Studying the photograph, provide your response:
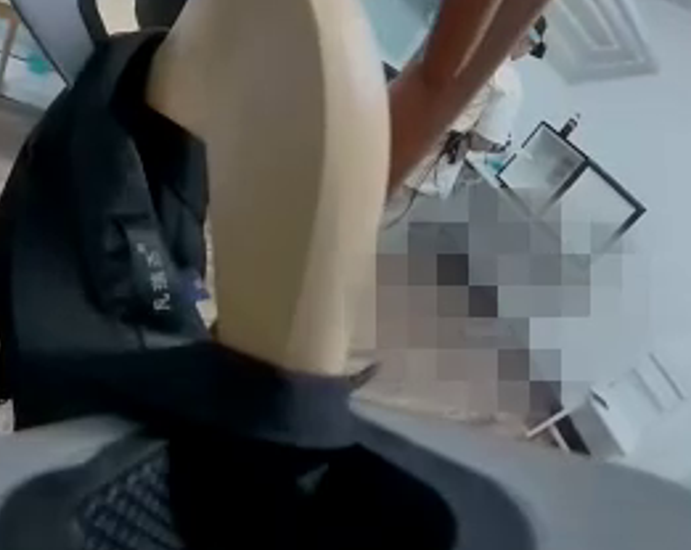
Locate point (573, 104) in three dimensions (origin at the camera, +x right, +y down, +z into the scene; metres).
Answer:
(1.732, -1.183, 2.693)

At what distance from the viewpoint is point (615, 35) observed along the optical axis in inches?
86.04

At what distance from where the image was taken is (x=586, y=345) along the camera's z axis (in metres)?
2.483

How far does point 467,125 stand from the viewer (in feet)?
5.285

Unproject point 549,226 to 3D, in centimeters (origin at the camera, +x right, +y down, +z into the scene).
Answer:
(116.6, -24.8, 223.1)

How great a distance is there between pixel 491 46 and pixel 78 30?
167mm

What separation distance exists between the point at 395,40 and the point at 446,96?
8.601 ft

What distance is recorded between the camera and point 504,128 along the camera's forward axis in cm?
163.5

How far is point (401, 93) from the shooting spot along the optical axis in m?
0.170

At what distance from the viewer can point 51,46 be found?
0.354 ft

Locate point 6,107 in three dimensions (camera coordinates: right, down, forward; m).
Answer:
(-1.535, -0.732, 1.306)

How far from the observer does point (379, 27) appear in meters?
2.228

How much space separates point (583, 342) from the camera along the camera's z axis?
98.38 inches

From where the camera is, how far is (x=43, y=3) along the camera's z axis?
97 mm
